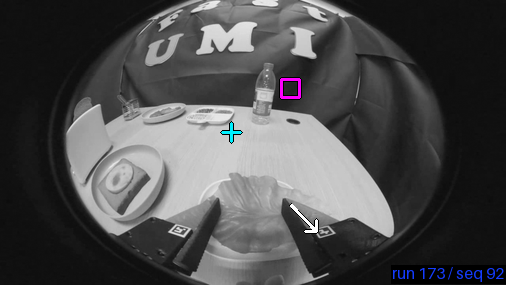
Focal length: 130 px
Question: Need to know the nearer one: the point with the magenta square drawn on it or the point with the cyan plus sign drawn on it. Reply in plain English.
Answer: The point with the cyan plus sign drawn on it is nearer.

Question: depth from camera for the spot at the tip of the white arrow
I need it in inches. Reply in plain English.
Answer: Depth: 2.4 inches.

